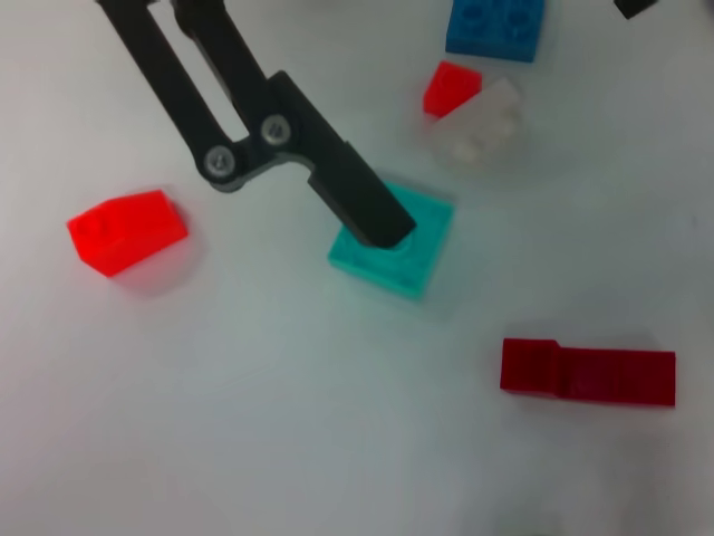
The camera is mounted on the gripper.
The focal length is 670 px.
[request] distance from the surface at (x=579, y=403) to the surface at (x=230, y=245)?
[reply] 12.4 cm
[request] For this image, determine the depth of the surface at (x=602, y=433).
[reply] 20.3 cm
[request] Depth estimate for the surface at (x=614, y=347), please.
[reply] 21.0 cm
